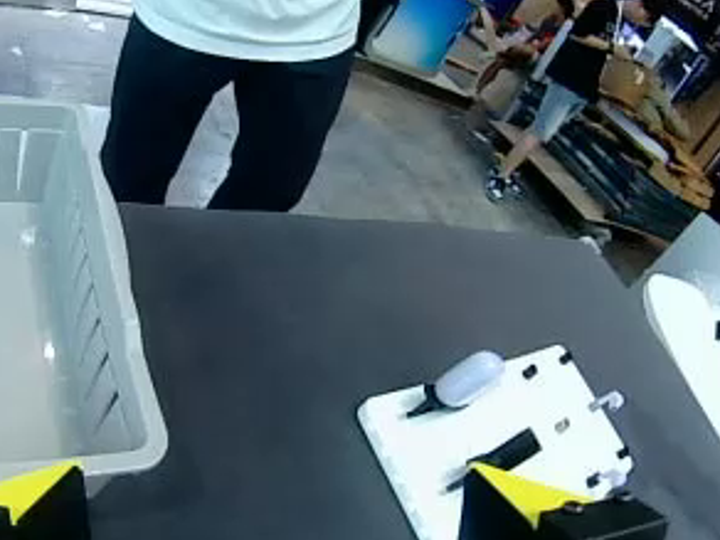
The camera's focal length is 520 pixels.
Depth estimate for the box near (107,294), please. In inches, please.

8 in.

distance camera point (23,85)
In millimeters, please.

1463 mm.

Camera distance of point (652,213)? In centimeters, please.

296 cm.

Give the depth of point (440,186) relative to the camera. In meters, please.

2.37 m.

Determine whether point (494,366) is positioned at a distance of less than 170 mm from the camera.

No.

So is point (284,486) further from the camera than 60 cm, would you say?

No.

